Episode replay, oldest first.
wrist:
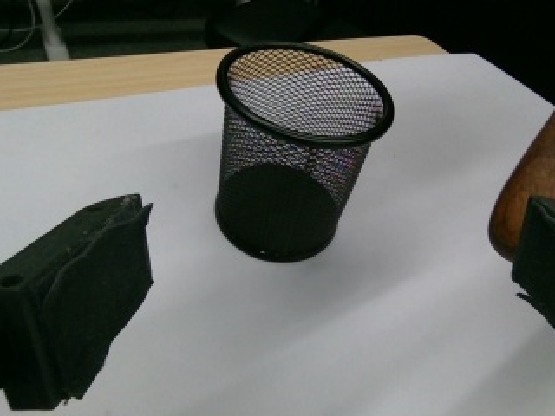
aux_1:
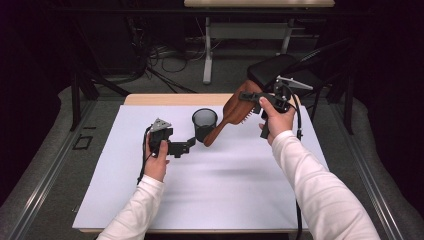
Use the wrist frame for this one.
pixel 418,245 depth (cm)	26.0
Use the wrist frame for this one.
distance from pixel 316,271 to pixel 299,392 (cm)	7.2
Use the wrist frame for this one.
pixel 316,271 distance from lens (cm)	23.2
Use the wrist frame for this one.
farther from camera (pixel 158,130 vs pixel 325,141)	pixel 158,130
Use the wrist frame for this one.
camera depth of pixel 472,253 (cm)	26.3
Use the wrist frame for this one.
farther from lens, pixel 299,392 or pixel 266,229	pixel 266,229
